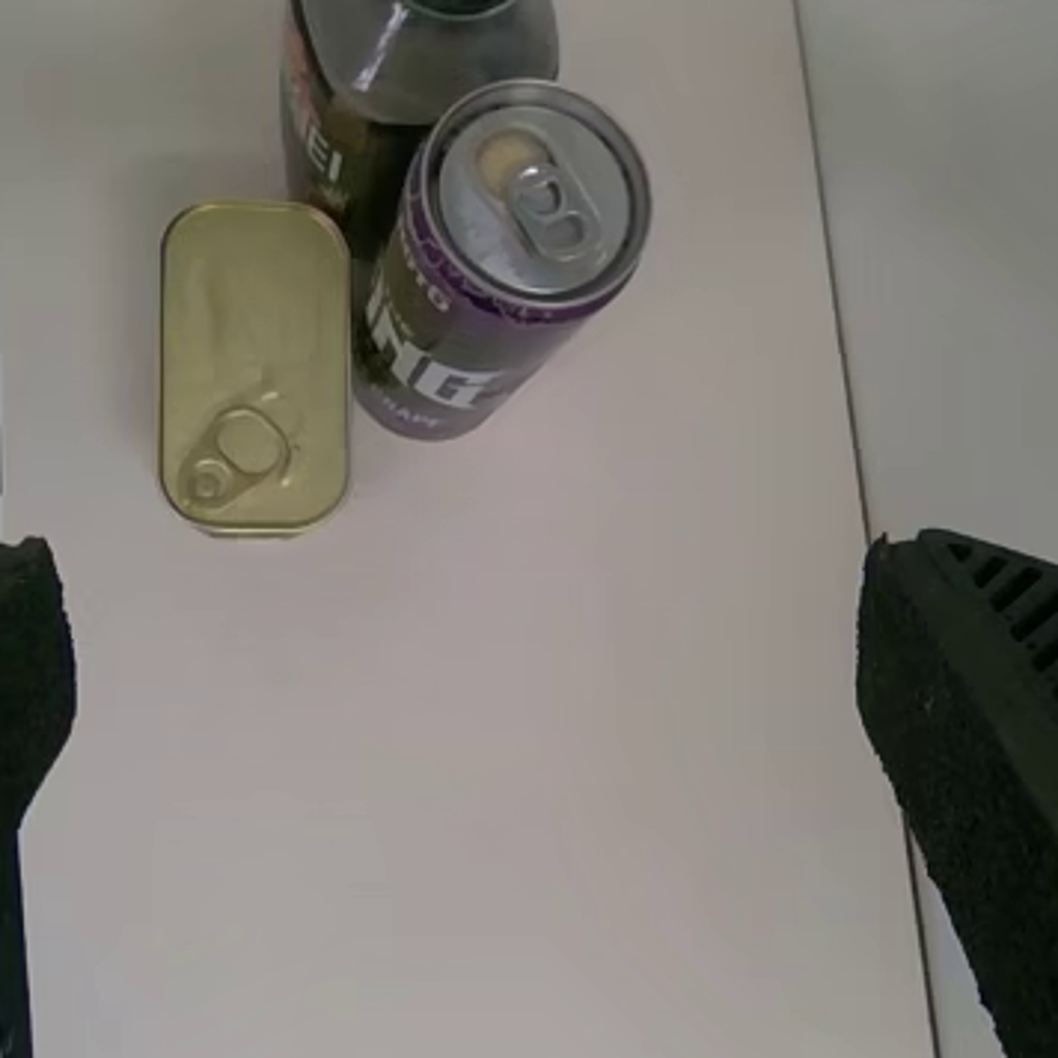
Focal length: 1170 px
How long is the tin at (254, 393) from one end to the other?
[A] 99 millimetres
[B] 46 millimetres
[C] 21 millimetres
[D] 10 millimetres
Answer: [A]
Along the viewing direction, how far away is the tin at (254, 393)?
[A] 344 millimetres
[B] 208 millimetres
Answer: [A]
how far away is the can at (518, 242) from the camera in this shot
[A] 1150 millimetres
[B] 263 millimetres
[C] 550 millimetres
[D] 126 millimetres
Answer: [B]
